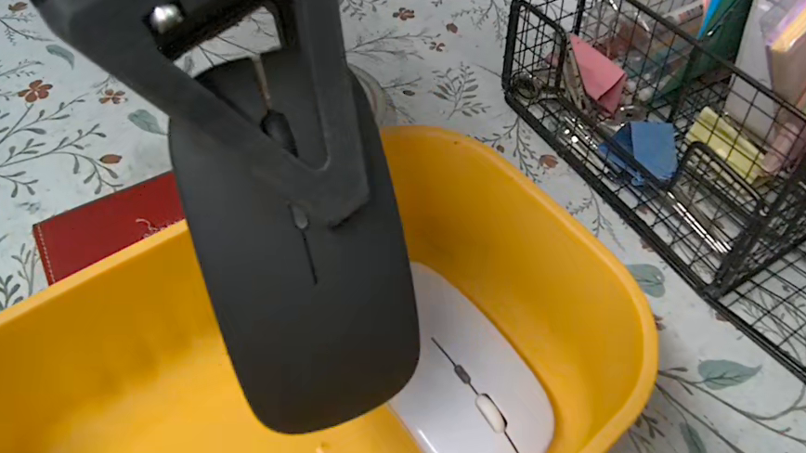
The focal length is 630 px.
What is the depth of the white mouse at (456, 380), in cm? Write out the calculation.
Real span ≈ 5.4 cm
Edges: (403, 423), (506, 340)
Span in pixels = sqrt((506 - 403)^2 + (423 - 340)^2) = 132 px
Distance from the camera = focal length * real span / span in pixels = 630 * 5.4 / 132 = 25.8 cm
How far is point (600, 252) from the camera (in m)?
0.249
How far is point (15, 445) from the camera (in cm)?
23.2
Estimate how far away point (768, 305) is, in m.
0.323
